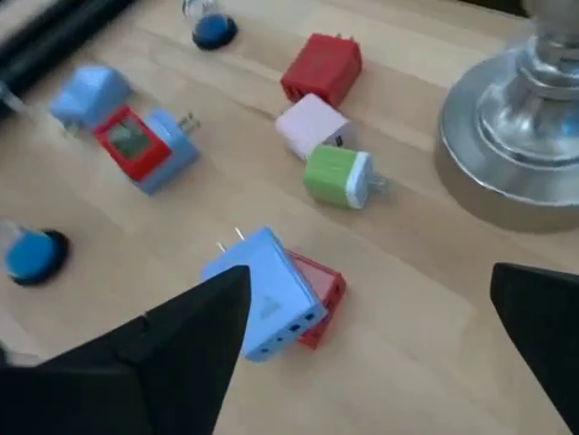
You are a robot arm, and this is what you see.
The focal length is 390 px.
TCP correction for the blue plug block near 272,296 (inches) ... left 1.8 / down 2.0
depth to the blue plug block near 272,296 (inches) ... 7.8
